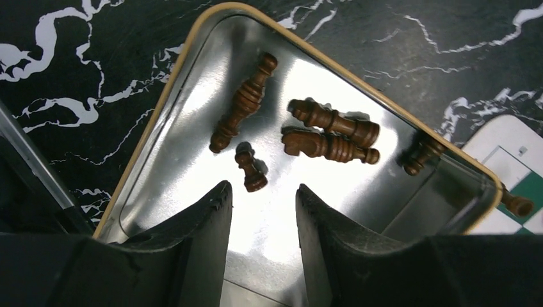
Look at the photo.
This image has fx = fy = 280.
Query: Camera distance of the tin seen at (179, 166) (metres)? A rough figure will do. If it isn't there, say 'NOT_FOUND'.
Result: Seen from the camera, the tin seen at (179, 166) lies at a depth of 0.19 m.
